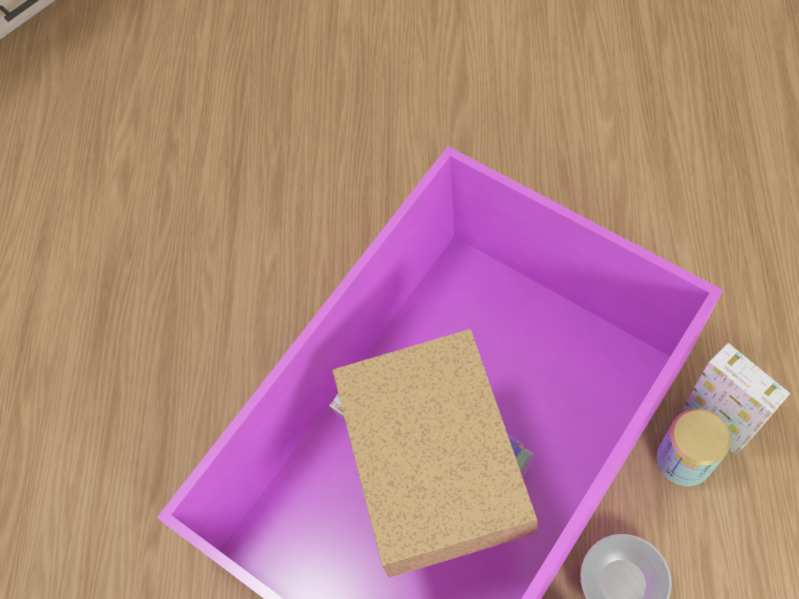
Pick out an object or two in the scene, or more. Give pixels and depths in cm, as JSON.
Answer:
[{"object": "box", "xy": [432, 454], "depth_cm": 108.8}]

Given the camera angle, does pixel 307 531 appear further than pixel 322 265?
No

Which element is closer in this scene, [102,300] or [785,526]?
[785,526]

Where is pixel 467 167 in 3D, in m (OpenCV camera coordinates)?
(0.091, -0.176, 1.256)

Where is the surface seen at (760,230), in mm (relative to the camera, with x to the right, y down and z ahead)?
(544, -104, 1422)

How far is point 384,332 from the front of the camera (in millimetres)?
1393

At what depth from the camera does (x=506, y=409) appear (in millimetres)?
1327

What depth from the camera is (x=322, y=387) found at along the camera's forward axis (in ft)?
4.24

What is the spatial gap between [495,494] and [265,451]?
333mm

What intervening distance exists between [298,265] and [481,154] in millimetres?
346

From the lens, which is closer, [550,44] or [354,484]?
[354,484]

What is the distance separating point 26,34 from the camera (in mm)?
1708

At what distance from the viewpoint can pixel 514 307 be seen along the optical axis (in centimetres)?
139.5

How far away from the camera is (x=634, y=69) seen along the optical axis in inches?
61.81

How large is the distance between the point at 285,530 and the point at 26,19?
107.3 cm

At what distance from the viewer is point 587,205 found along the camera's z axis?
146.4 centimetres

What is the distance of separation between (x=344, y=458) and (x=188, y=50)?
0.80 meters

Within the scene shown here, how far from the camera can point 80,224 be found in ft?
4.99
